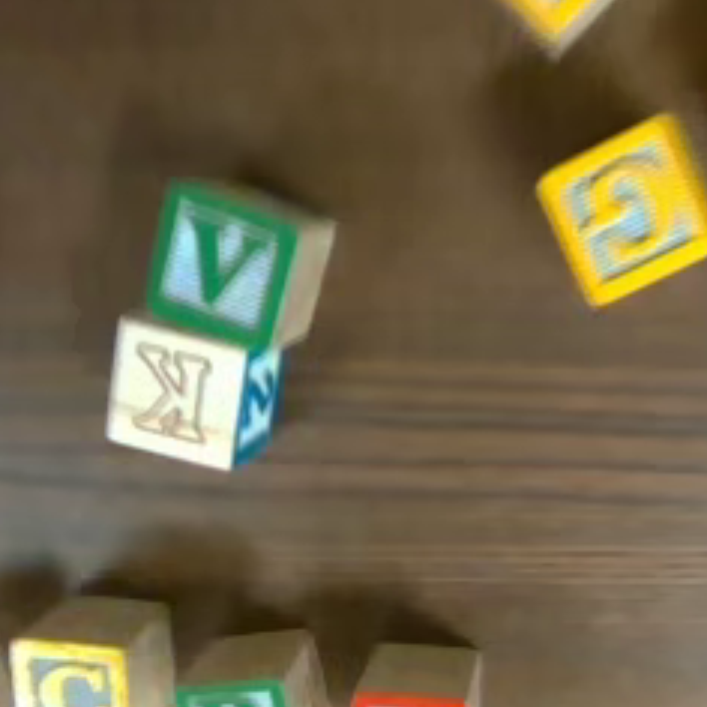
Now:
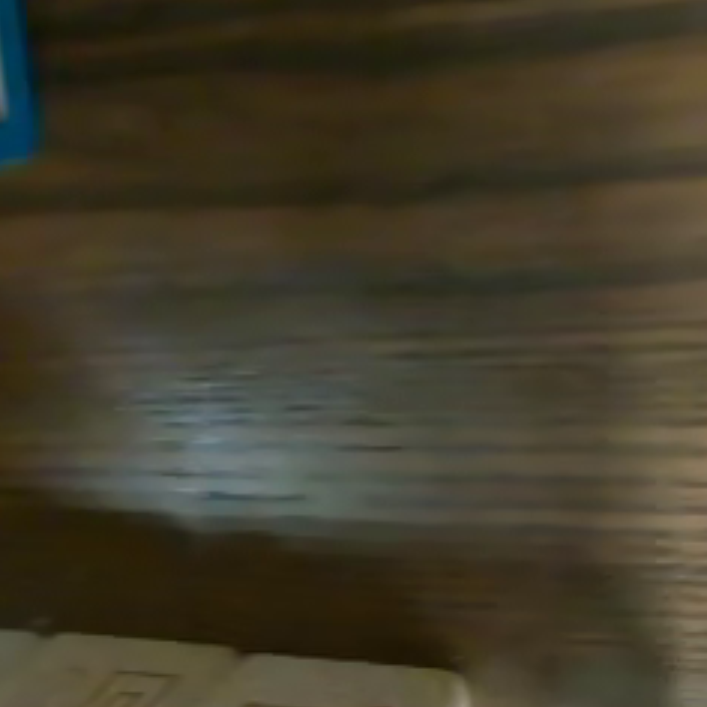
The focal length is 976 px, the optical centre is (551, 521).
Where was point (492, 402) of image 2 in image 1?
[460, 536]
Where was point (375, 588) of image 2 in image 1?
[399, 613]
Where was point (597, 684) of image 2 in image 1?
[492, 650]
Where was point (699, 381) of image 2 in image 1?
[537, 530]
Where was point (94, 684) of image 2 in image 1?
[262, 660]
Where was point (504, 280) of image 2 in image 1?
[470, 493]
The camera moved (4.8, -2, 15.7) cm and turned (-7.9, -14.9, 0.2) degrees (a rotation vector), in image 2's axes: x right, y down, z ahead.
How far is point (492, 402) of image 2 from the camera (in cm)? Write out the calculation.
In image 1: (460, 536)
Lens distortion: small
Corrected for the turn = (460, 536) rotated by (7.9, 14.9, -0.2) degrees = (716, 399)
Disparity in x = 716 - 492 = 224 px
Pixels from centre = 716 - 551 = 165 px
Depth = (focal length × move right - pixels from centre × move ahead) / disparity = (976 × 4.8 - 165 × 15.7) / 224 = (4684.8 - 2590.5) / 224 = 2094.3 / 224 = 9.3 cm
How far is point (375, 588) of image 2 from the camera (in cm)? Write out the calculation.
In image 1: (399, 613)
Lens distortion: small
Corrected for the turn = (399, 613) rotated by (7.9, 14.9, -0.2) degrees = (655, 477)
Disparity in x = 655 - 375 = 280 px
Pixels from centre = 655 - 551 = 104 px
Depth = (focal length × move right - pixels from centre × move ahead) / disparity = (976 × 4.8 - 104 × 15.7) / 280 = (4684.8 - 1632.8) / 280 = 3052 / 280 = 10.9 cm
